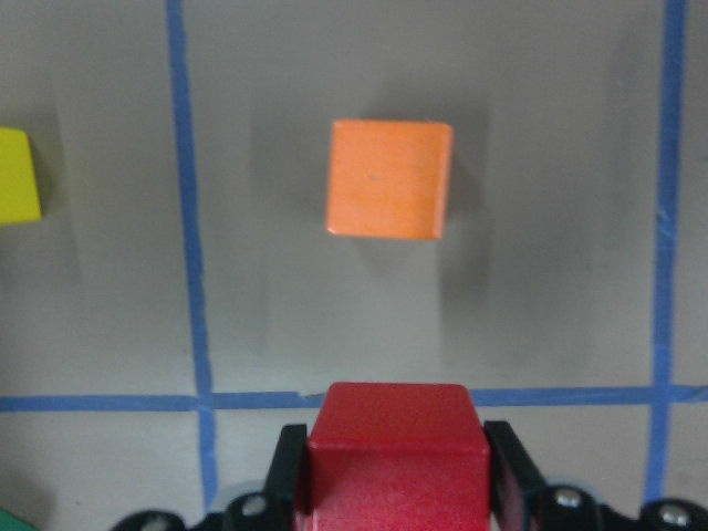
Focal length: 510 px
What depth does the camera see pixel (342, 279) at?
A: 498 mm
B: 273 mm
B

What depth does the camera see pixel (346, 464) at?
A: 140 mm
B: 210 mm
A

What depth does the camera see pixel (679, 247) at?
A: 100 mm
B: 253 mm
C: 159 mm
B

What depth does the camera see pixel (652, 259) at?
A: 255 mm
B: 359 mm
A

